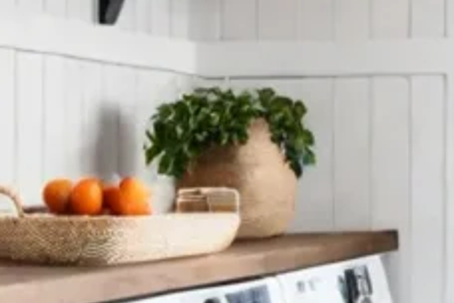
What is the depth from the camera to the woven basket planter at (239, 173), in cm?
389.5
